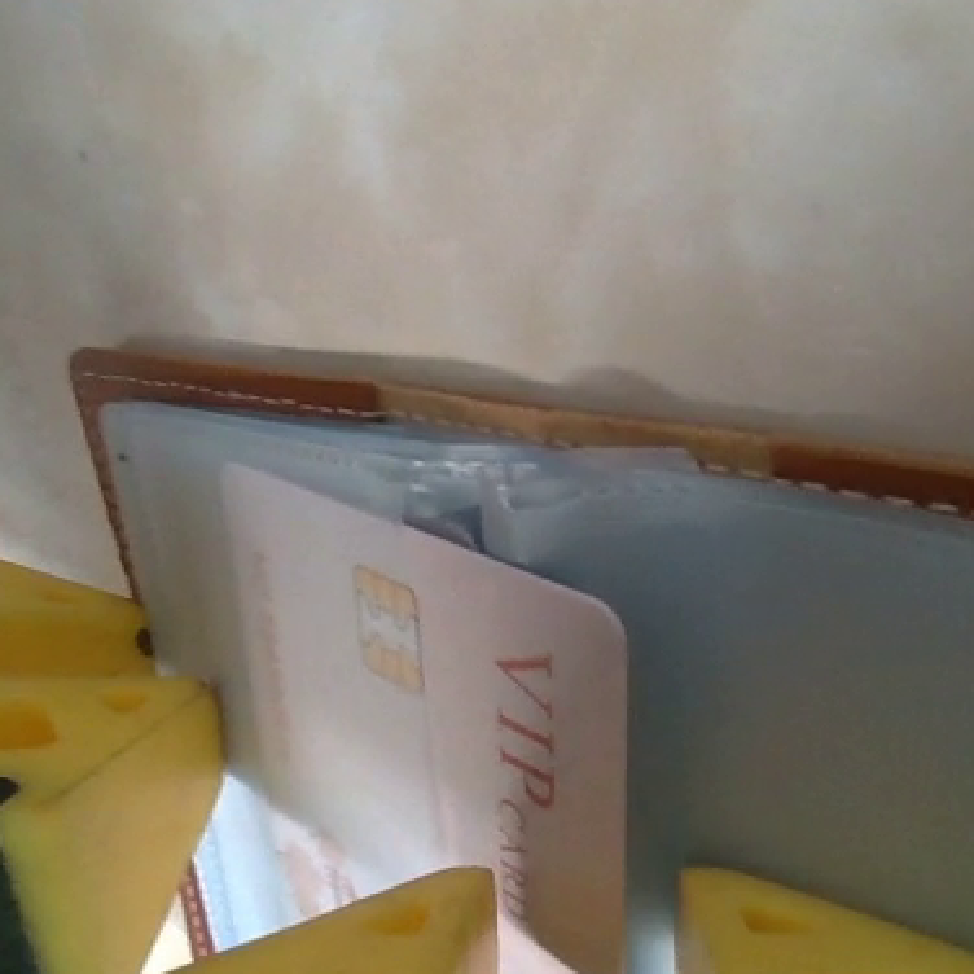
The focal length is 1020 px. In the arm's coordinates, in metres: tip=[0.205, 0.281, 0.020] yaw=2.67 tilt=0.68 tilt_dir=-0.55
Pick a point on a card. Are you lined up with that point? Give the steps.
Card: at (439, 729)
Where the gripper would land, going straight down: (598, 906)
Error right in the image ≈ -0.019 m
Error up in the image ≈ 0.011 m
Image right, in the arm's axes = (cos(yaw), sin(yaw)) = (cos(2.67), sin(2.67)) = (-0.891, 0.454)
Image up, in the arm's axes = (-sin(yaw), cos(yaw)) = (-0.454, -0.891)
Move = error right * image right + error up * image up = -0.019 * (-0.891, 0.454) + 0.011 * (-0.454, -0.891) = (0.012, -0.018) m
New position = tip + move = (0.205, 0.281) + (0.012, -0.018) = (0.217, 0.263) m
Distance to move = sqrt(0.012^2 + (-0.018)^2) = 0.022 m
Lined up (within 0.02 m)? 0.022 >= 0.02, so no
